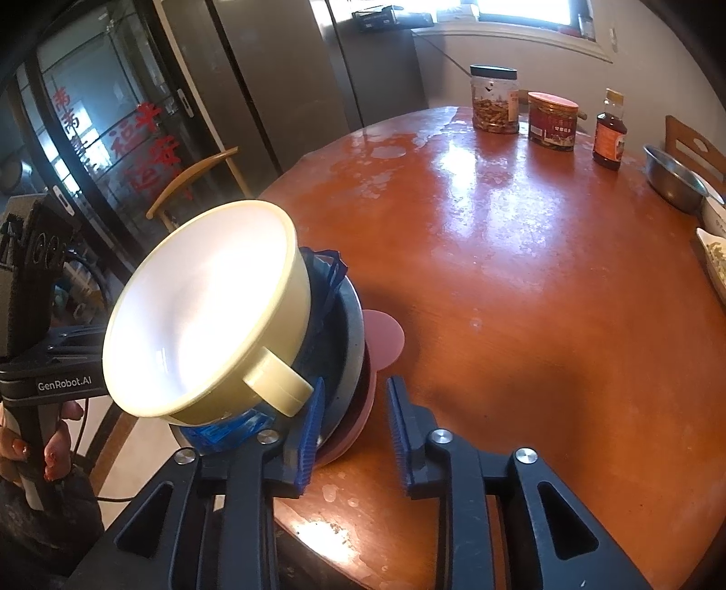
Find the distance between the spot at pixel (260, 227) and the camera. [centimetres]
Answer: 12.0
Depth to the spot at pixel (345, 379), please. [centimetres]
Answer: 11.9
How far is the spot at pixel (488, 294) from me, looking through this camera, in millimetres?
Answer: 212
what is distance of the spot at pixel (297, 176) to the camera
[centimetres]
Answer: 43.2
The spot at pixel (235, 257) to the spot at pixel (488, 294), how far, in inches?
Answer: 7.4
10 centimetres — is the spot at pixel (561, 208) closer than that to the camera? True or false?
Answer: False
